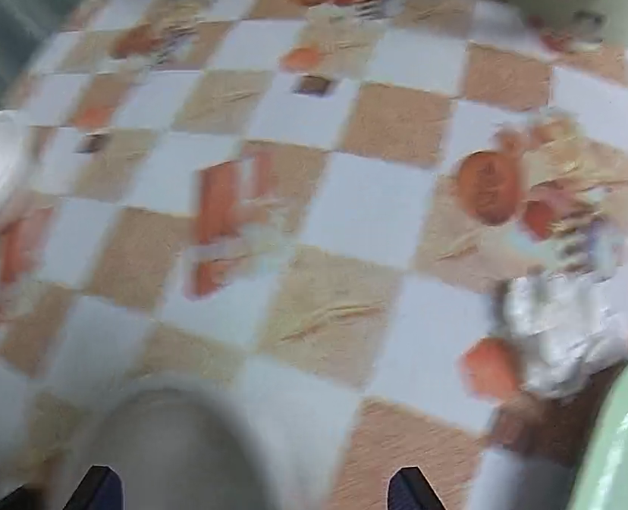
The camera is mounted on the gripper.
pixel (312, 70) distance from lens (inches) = 13
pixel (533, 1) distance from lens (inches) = 12
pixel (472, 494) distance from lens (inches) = 7
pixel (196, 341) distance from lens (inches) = 10
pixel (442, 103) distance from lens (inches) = 11
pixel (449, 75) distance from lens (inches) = 12
